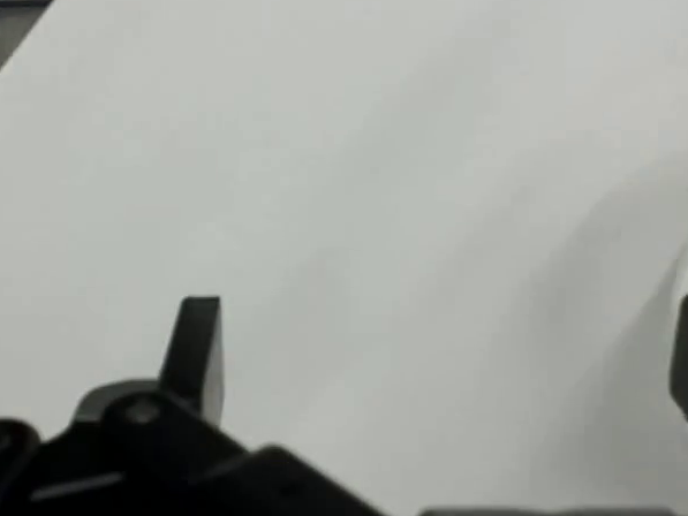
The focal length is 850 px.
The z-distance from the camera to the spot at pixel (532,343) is 35.5 cm.
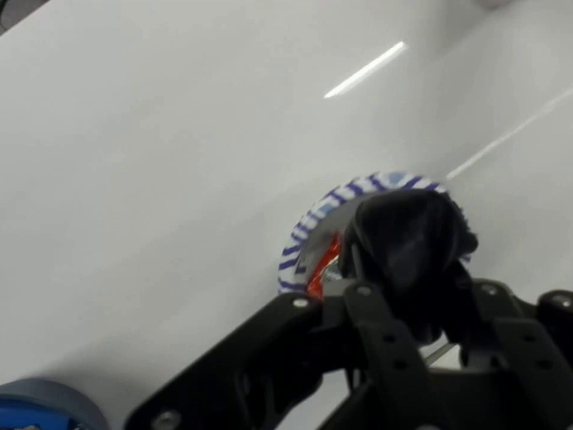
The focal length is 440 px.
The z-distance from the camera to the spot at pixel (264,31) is 34.6 cm.
